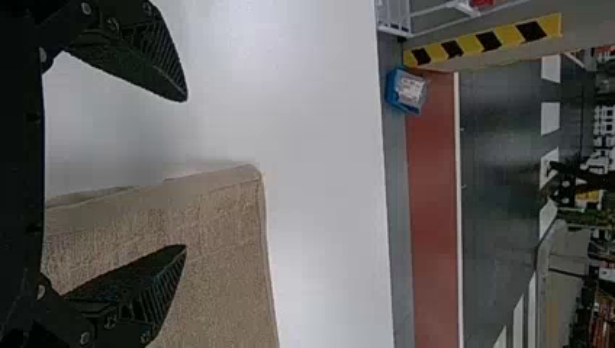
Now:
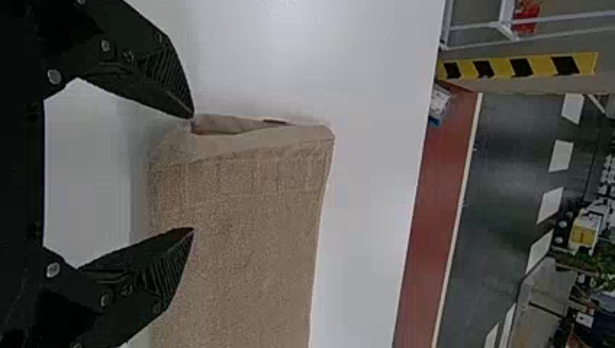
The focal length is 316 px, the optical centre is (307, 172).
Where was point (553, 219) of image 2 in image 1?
[555, 181]
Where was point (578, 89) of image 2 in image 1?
[550, 51]
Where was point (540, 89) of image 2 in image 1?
[512, 57]
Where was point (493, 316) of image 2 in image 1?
[516, 290]
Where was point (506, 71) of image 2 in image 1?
[475, 47]
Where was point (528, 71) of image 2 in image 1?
[497, 43]
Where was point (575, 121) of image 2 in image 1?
[556, 80]
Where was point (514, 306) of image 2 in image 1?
[534, 275]
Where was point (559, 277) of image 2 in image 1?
[573, 237]
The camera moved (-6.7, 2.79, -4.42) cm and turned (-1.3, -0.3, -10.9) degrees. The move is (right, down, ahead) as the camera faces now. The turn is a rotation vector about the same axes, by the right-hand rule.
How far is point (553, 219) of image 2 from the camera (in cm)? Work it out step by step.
Same point in image 1: (555, 181)
Lens distortion: small
With the camera's turn undone = (555, 181) rotated by (1.3, 0.3, 10.9) degrees = (552, 221)
Shift in y = 221 - 219 = 2 px, too small to triangulate
Estimated depth ≈ 674.8 cm
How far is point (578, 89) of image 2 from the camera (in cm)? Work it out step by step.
Same point in image 1: (550, 51)
Lens distortion: small
With the camera's turn undone = (550, 51) rotated by (1.3, 0.3, 10.9) degrees = (574, 91)
Shift in x = 574 - 578 = -4 px, too small to triangulate
Estimated depth ≈ 192.8 cm
